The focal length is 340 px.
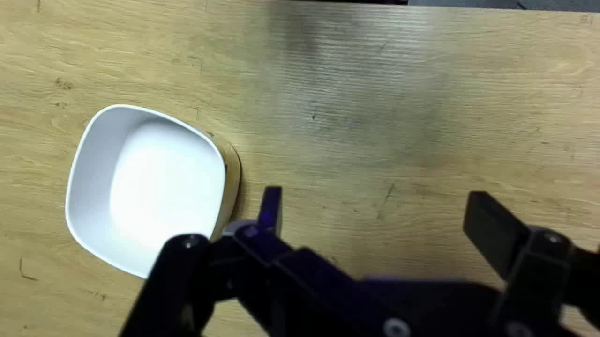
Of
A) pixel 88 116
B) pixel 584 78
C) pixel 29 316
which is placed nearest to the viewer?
pixel 584 78

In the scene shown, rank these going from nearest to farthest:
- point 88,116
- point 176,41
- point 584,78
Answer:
point 584,78
point 176,41
point 88,116

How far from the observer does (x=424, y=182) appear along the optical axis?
0.374 meters

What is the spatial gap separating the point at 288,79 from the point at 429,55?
15.4cm

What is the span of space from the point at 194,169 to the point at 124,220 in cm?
11.4

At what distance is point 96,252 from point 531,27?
1.684 feet

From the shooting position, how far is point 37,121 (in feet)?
1.507

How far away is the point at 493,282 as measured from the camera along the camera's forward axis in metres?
0.366

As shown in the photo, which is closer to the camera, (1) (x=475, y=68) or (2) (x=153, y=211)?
(1) (x=475, y=68)

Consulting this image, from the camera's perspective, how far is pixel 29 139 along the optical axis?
461 millimetres

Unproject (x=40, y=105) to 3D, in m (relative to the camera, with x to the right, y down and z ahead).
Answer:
(-0.349, -0.085, 0.458)

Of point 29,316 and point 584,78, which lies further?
point 29,316

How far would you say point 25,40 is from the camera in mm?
455

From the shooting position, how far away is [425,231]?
0.376 meters

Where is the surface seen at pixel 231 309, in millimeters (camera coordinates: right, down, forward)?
(-87, 173, 423)

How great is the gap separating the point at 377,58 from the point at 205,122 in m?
0.213

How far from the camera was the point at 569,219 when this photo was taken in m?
0.350

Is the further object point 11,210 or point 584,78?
point 11,210

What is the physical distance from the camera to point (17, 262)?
0.475 m

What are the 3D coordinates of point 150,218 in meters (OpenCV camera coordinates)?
(-0.190, 0.061, 0.430)

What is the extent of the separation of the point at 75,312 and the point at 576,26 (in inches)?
26.67

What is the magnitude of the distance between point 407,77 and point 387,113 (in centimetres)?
4.3

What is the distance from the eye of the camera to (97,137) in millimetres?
383
